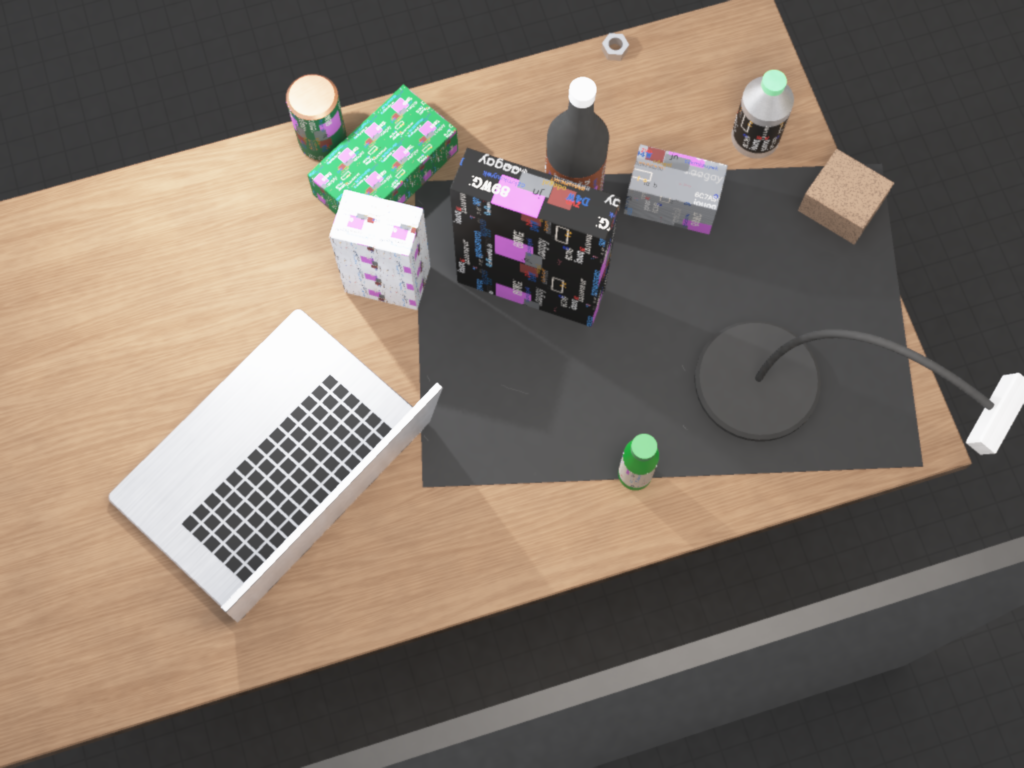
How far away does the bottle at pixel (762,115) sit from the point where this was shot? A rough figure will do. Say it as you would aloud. one hundred eighty-eight centimetres
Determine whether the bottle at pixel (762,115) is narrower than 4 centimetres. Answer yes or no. no
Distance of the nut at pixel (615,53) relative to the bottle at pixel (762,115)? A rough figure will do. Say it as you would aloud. twenty-five centimetres
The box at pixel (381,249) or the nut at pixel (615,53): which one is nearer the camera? the box
